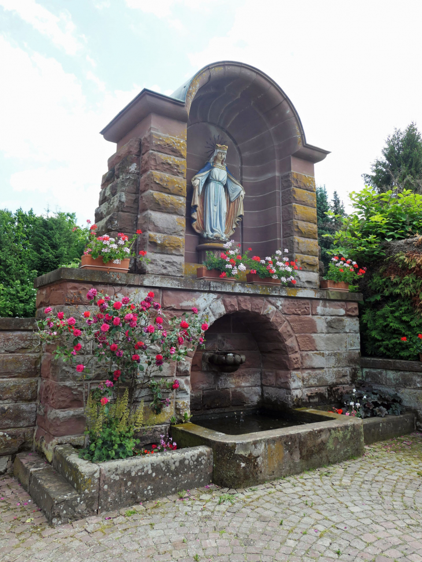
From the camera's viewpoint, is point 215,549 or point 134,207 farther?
point 134,207

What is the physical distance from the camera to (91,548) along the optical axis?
2498mm

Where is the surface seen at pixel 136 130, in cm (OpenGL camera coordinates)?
(-98, 199, -528)

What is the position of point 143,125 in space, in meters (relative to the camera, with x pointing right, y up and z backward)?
(-0.87, 1.99, -5.11)

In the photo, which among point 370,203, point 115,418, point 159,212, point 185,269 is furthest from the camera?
point 370,203

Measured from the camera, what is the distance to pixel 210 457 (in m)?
3.53

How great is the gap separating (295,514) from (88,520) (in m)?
1.52

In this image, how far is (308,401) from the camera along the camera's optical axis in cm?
562

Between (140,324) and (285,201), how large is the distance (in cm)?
344

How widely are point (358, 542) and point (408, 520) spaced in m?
0.58

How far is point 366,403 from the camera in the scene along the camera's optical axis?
18.2 ft

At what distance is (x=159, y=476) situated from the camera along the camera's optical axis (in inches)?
127

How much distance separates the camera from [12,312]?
47.7 feet

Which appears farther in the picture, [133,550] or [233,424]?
[233,424]

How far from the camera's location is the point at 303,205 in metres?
6.35

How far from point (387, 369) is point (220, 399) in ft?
8.52

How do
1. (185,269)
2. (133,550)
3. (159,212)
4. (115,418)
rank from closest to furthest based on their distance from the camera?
(133,550) < (115,418) < (159,212) < (185,269)

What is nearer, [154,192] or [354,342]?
[154,192]

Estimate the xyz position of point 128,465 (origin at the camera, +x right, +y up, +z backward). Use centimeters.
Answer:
(-64, -142, -308)

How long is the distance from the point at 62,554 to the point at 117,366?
5.51ft

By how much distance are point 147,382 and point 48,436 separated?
1041 millimetres

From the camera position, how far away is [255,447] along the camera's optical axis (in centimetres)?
355

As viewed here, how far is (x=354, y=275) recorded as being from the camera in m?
6.39
